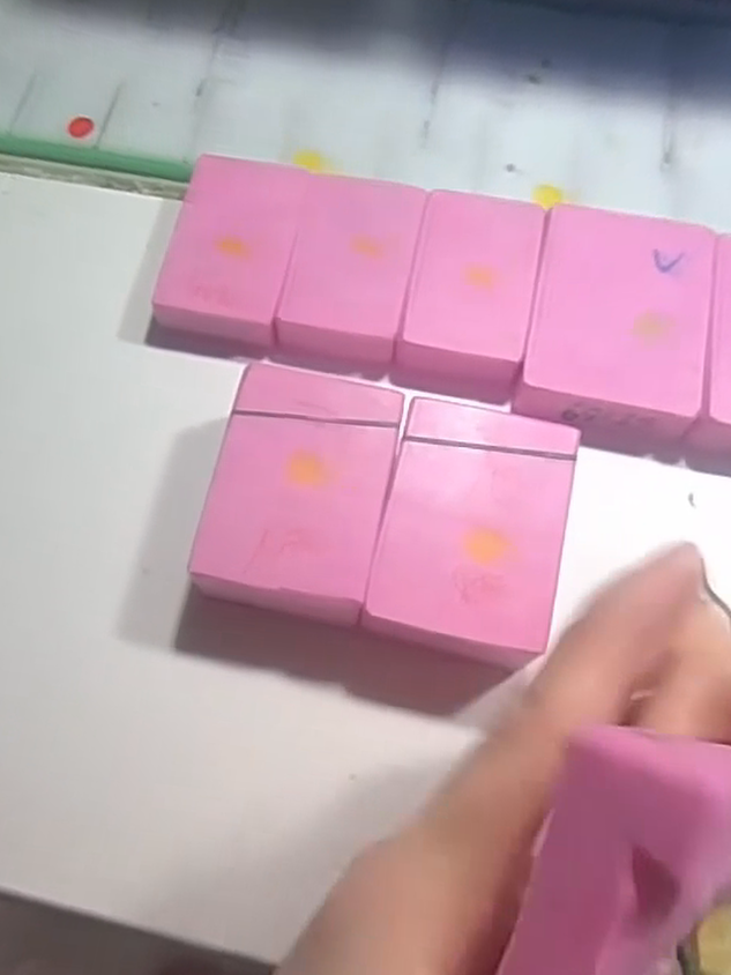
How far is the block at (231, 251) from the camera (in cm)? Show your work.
Opposite edges: (249, 160), (207, 338)
Actual span ≈ 6.8 cm
Span in the image = √((249 − 207)² + (338 − 160)²) = 183 px
Focal length ≈ 810 px
Depth = focal length × actual span ÷ span in the image = 810 × 6.8 ÷ 183 = 30.1 cm
